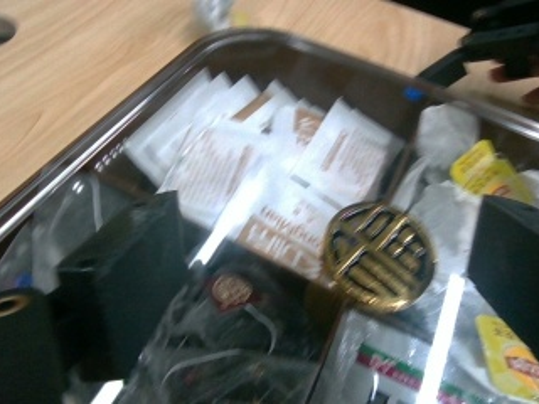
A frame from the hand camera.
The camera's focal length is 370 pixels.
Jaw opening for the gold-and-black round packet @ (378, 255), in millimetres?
31 mm
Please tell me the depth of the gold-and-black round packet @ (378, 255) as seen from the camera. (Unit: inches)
4.0 in
